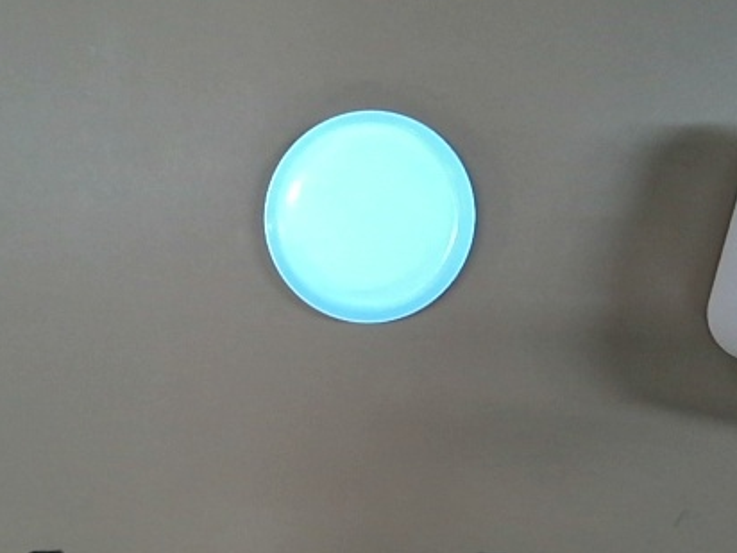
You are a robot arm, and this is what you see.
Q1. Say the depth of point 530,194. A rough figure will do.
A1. 64 centimetres, roughly.

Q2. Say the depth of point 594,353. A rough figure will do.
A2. 66 centimetres, roughly.

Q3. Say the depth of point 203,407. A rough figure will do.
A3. 65 centimetres, roughly.

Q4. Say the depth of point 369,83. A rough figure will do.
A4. 63 centimetres, roughly.

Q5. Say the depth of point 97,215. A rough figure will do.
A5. 63 centimetres, roughly.

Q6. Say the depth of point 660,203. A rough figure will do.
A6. 65 centimetres, roughly.

